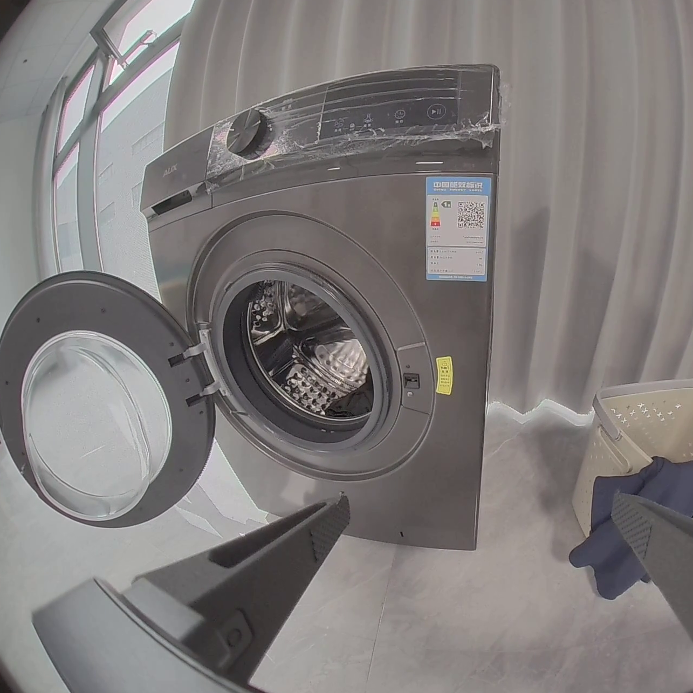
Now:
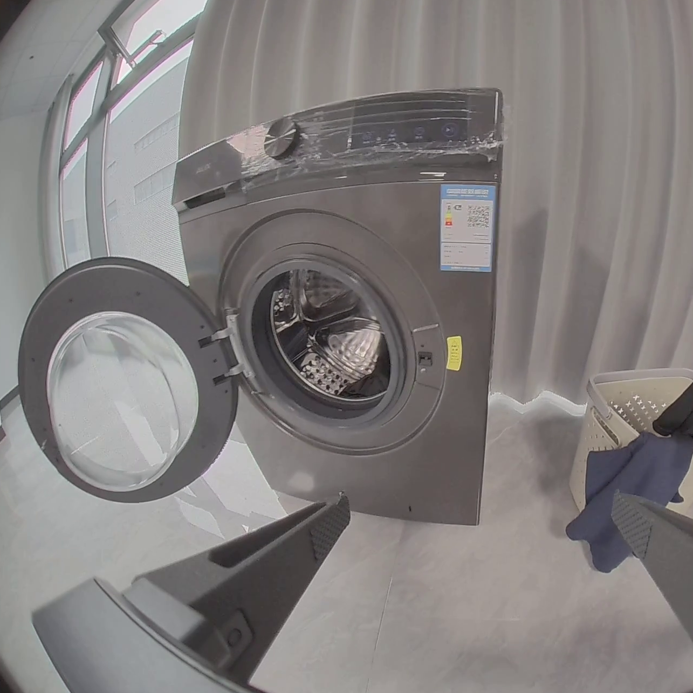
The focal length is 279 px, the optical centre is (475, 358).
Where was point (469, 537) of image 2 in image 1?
[466, 562]
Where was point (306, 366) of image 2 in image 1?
[291, 379]
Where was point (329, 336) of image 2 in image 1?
[316, 347]
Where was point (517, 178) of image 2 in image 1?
[517, 174]
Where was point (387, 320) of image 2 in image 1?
[367, 338]
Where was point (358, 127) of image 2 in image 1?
[330, 113]
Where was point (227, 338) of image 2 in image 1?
[200, 355]
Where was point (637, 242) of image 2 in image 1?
[643, 244]
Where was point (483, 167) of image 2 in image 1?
[478, 155]
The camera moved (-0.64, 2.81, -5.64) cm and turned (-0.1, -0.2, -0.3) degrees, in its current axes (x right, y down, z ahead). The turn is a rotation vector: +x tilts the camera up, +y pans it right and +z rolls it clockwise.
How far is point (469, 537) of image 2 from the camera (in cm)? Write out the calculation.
In image 1: (466, 562)
Lens distortion: too large to triangulate
Depth by eye ≈ 61.2 cm
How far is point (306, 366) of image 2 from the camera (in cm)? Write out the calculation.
In image 1: (291, 379)
Lens distortion: too large to triangulate
Depth by eye ≈ 71.9 cm
